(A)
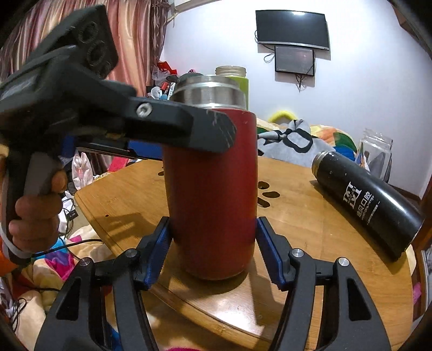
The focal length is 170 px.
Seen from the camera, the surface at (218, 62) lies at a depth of 1605 mm.
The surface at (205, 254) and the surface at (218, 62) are 2070 mm apart.
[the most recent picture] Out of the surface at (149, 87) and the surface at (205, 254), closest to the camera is the surface at (205, 254).
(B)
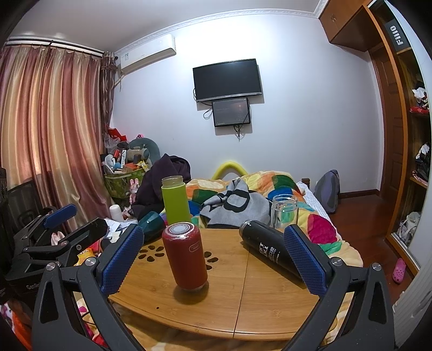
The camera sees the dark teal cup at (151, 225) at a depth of 445 mm.
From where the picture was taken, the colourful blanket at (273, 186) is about 977 mm away.
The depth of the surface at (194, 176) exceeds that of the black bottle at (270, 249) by 1791 mm.
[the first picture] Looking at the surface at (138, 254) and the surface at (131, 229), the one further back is the surface at (131, 229).
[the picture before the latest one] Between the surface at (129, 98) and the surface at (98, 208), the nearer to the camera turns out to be the surface at (129, 98).
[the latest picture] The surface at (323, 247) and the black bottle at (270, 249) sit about 315 mm from each other.
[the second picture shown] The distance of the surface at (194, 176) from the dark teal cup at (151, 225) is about 1651 mm.
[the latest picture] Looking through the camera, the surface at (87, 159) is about 1596 mm away.
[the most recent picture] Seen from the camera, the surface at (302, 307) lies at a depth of 180 mm.
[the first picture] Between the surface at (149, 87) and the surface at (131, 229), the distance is 2197 mm.
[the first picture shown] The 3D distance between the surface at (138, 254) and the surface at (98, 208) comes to 170 mm.
